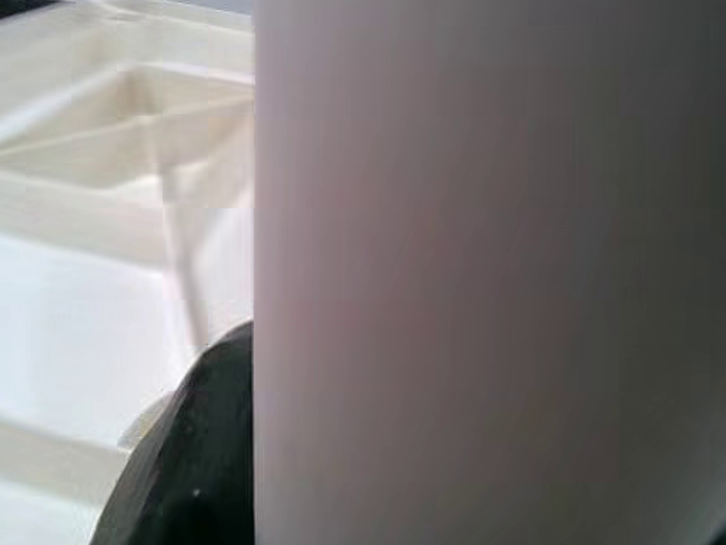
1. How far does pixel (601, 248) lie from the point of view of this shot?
46 mm
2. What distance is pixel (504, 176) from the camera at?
46 mm
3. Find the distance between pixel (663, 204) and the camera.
45 mm
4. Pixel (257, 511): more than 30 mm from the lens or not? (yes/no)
yes
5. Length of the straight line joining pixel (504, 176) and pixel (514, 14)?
12 mm
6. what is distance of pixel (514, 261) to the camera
47 mm
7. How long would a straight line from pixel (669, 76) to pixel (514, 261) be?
17 mm
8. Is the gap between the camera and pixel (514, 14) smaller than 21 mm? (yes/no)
no
